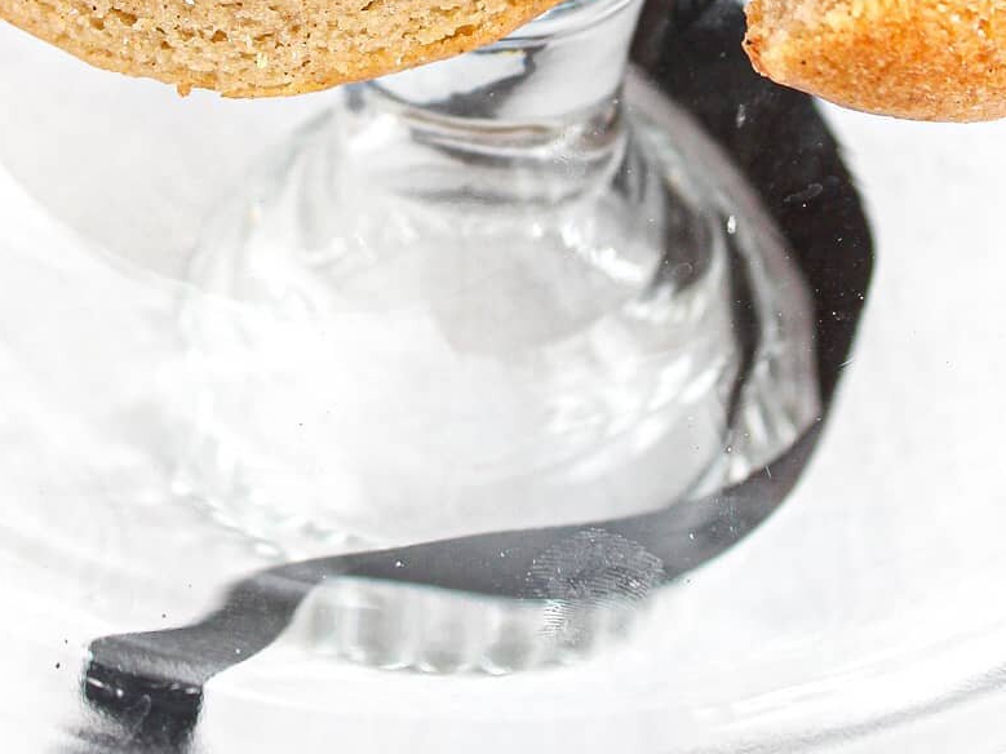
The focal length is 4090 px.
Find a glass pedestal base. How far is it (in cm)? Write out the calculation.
Location: (488, 302)
Edges: (191, 424), (744, 196)
Apparent span = √((744 − 191)² + (424 − 196)²) = 598 px
True span ≈ 6.7 cm
Distance = focal length × true span / apparent span = 4090 × 6.7 / 598 = 45.8 cm
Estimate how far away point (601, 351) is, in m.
0.459
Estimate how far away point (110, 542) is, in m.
0.420
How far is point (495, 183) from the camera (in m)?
0.476
